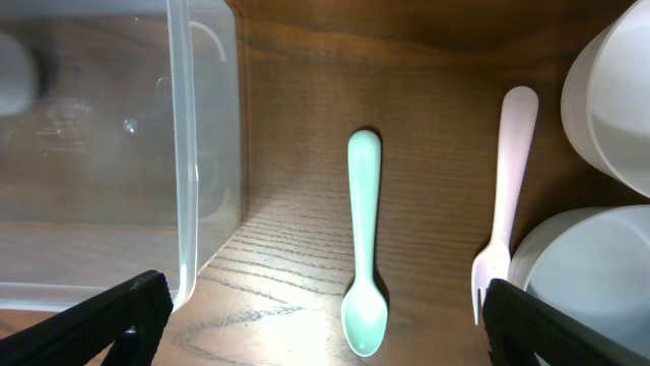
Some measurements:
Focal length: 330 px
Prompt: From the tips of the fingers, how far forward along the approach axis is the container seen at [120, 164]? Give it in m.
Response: 0.163 m

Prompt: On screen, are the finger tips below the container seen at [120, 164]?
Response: yes

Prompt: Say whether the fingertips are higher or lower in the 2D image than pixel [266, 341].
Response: higher

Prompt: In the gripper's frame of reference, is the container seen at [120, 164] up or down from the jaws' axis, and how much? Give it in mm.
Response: down: 22 mm

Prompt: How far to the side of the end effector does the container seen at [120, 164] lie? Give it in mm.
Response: left: 157 mm

